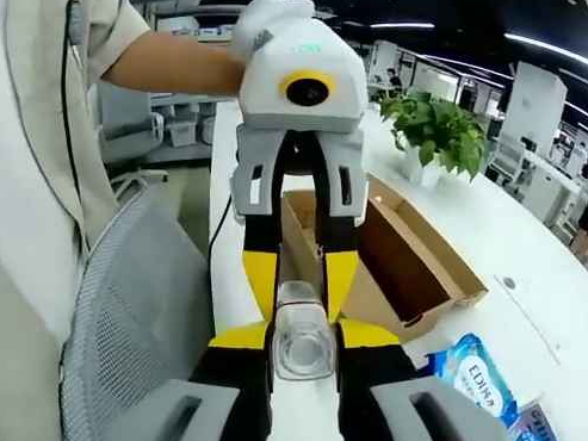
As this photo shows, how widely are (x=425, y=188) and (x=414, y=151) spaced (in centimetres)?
12.8

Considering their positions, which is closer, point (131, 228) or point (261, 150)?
point (261, 150)

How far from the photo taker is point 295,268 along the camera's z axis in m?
0.40

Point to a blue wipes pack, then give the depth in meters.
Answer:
(472, 372), 0.224 meters

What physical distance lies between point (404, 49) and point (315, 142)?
22.959 feet

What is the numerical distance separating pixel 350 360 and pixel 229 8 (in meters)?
3.84

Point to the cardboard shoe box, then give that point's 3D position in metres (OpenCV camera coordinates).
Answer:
[412,269], at (0.177, 0.076, 0.344)

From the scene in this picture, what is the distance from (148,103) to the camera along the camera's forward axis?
1.67 meters

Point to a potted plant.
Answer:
(440, 134)

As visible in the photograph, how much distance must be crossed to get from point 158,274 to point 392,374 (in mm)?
298

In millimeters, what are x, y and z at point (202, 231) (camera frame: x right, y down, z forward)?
(-631, 80, 1645)

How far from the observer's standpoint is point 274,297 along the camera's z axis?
14.6 cm

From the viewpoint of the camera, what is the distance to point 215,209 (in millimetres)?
532

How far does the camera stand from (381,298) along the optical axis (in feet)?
1.23

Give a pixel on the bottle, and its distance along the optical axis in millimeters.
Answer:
[303, 351], 102 millimeters

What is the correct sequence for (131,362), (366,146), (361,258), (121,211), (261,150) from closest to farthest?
(261,150) → (131,362) → (121,211) → (361,258) → (366,146)

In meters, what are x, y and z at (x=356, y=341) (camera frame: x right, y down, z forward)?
(0.023, 0.046, 0.086)

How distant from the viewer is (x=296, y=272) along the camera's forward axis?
39.7 centimetres

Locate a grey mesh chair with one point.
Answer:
[124,336]

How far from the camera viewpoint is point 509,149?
221.4cm

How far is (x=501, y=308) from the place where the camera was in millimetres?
352

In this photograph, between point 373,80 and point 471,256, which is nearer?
point 471,256
